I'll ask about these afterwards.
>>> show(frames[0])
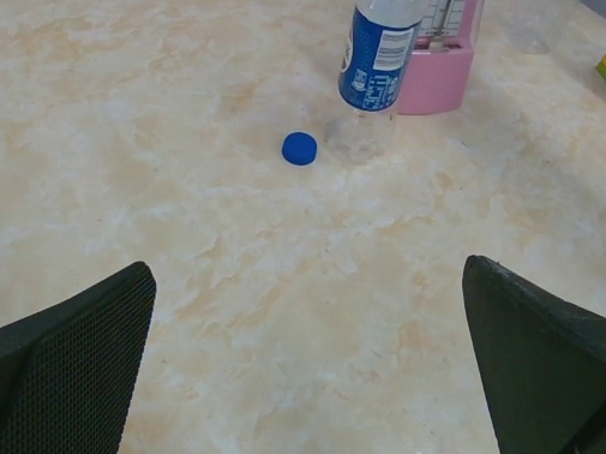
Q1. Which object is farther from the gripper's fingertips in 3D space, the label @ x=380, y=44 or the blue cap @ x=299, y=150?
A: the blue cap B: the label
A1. A

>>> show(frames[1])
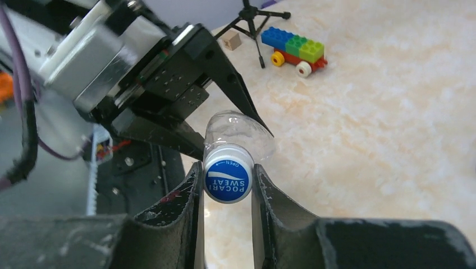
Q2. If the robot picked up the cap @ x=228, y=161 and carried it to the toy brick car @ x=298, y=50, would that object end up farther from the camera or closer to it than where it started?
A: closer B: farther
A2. B

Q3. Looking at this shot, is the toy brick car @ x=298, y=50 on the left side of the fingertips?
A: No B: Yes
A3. A

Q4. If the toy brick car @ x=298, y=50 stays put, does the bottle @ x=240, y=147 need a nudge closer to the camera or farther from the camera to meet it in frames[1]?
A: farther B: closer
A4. A

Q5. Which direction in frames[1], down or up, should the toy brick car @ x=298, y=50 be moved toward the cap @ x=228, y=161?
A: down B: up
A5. A

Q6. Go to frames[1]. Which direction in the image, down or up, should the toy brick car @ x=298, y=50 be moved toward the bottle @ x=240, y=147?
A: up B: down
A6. B

